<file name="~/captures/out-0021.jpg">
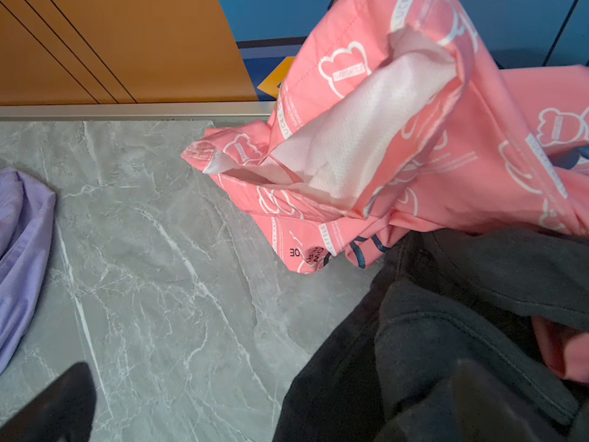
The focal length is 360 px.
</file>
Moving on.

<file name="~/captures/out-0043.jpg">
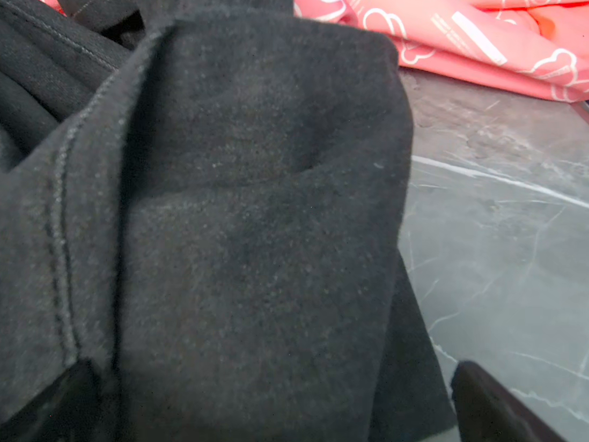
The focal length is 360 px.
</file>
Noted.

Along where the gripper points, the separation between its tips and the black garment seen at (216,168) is 2.1 cm.
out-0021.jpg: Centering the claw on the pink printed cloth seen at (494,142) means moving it 12.1 cm right and 1.5 cm up.
